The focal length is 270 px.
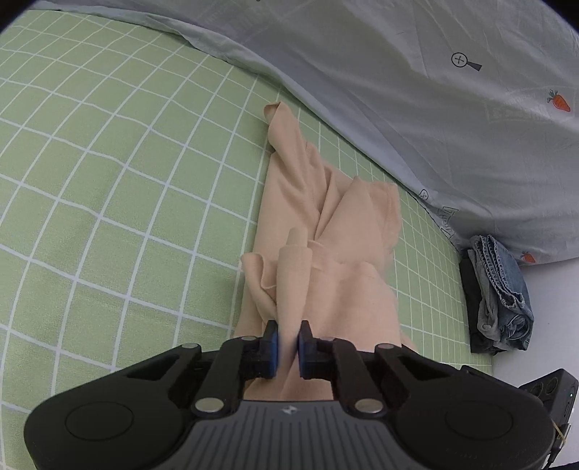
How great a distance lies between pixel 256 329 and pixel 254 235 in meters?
0.087

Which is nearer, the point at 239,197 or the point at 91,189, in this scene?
the point at 91,189

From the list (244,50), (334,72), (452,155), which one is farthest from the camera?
(452,155)

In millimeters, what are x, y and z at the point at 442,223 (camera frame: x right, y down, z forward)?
(369, -100, 575)

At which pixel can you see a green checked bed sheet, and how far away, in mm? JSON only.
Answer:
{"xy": [108, 181], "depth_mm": 165}

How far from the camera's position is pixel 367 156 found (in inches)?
17.08

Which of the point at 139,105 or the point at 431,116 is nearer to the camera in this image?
the point at 139,105

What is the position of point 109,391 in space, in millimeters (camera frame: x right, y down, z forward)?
(-52, 36, 59)

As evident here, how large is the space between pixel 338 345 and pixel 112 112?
25.5 centimetres

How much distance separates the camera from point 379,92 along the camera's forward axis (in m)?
0.351

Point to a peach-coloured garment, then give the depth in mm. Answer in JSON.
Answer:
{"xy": [318, 231], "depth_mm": 258}

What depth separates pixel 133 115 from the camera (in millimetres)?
188

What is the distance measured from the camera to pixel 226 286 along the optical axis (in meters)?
0.206

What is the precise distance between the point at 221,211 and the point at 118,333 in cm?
13.0

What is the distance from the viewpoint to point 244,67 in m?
0.300

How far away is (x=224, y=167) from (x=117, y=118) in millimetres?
115

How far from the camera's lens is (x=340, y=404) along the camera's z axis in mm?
64

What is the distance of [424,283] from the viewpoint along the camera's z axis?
0.428m

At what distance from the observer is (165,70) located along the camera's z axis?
0.222 m

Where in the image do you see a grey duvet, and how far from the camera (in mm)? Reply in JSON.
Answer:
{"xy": [415, 90], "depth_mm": 333}
